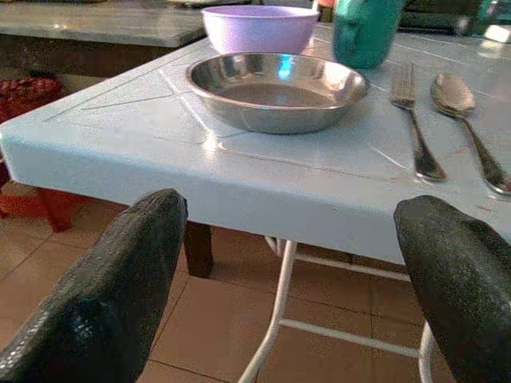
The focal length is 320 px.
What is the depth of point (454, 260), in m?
0.071
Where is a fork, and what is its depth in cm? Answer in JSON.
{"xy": [428, 169], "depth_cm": 20.7}
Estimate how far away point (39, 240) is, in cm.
110.8
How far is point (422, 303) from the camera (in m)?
0.085
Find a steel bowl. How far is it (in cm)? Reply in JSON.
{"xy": [281, 93], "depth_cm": 31.8}
